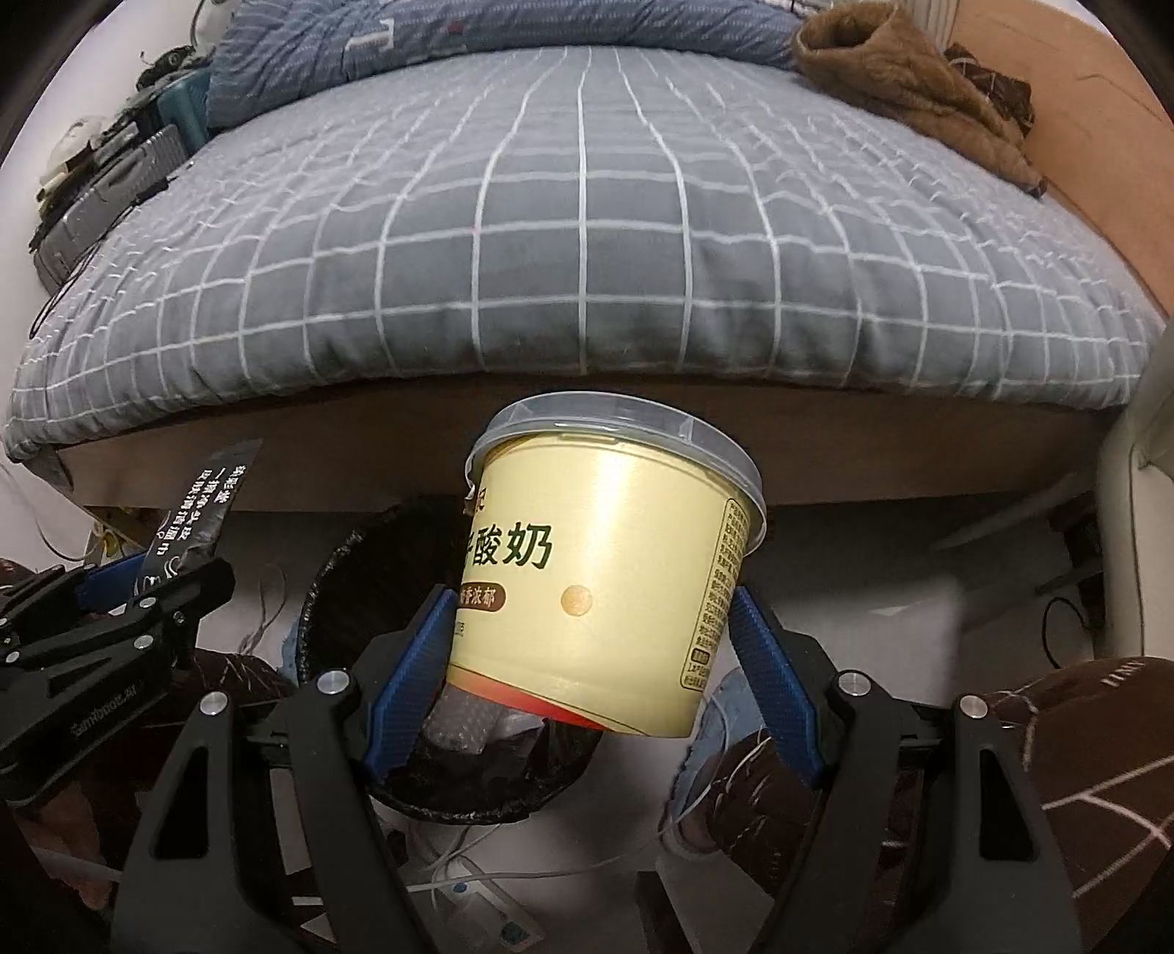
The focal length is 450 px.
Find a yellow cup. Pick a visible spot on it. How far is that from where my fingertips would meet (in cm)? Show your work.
Where the fingertips would meet: pixel (601, 603), depth: about 12.9 cm
Yellow cup: pixel (617, 514), depth: about 9.0 cm
Ahead = object depth - fingertip depth = 9.0 - 12.9 = -3.9 cm
Right of the fingertips: about 0.3 cm
Down from the fingertips: about -2.9 cm
Distance = sqrt(ahead^2 + right^2 + down^2) = sqrt((-3.9)^2 + 0.3^2 + (-2.9)^2) = 4.9 cm
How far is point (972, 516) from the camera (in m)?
0.54
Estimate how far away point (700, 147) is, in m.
0.22
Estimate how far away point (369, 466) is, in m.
0.33
